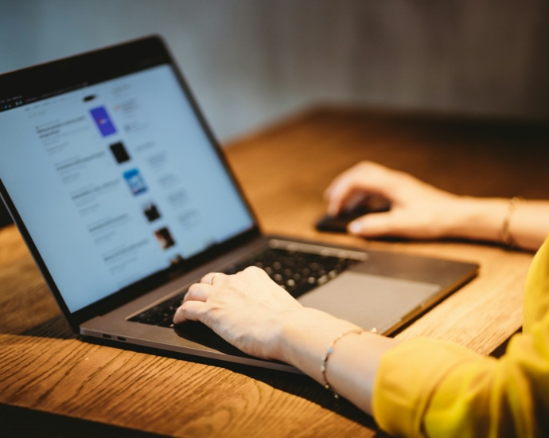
Seen from the camera, the gold bracelet at column 331, row 351 lies at a depth of 747 mm.
The 3D distance between the trackpad at column 369, row 298 and the laptop keyboard at column 276, row 268 comes to 117 mm.
